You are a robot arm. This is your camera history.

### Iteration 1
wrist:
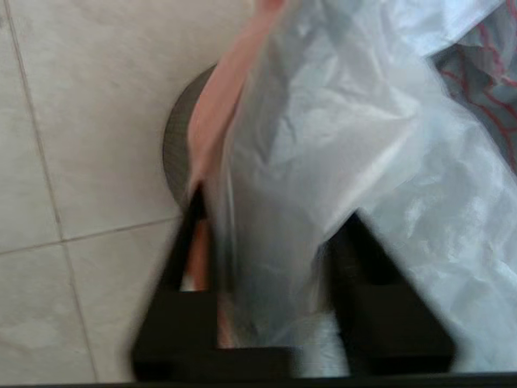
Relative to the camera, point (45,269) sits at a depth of 32 centimeters.

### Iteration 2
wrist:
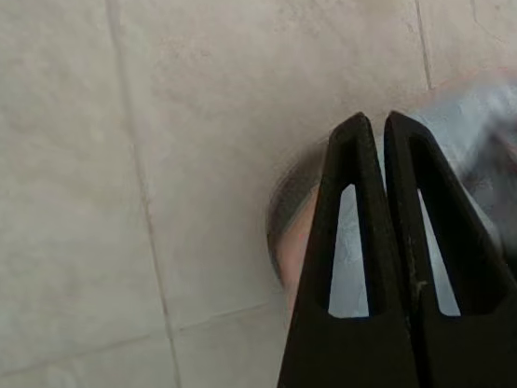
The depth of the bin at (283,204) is 60 centimeters.
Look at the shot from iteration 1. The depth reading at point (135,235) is 35 centimeters.

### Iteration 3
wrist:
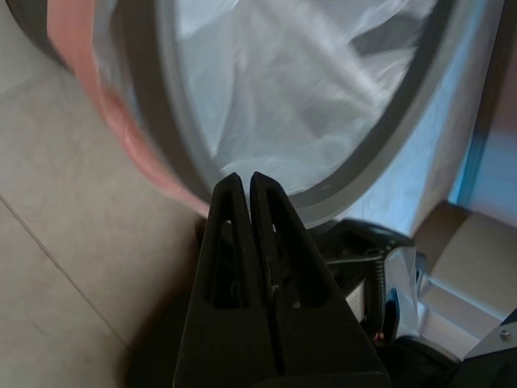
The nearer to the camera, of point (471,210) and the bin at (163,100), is the bin at (163,100).
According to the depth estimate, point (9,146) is 37 centimeters from the camera.
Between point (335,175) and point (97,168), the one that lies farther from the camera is point (97,168).
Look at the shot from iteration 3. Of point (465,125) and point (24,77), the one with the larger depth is point (465,125).
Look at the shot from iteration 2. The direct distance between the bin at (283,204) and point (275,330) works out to 13 centimeters.
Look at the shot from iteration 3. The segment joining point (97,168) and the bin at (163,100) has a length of 34 centimeters.
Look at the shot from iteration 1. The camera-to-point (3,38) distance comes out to 27 centimeters.
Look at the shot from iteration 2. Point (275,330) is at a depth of 61 centimeters.
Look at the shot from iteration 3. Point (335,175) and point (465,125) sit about 118 centimeters from each other.
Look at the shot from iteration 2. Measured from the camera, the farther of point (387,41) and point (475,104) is point (387,41).
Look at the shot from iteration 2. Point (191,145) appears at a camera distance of 58 centimeters.
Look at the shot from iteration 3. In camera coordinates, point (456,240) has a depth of 149 centimeters.
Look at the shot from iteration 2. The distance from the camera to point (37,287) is 56 centimeters.
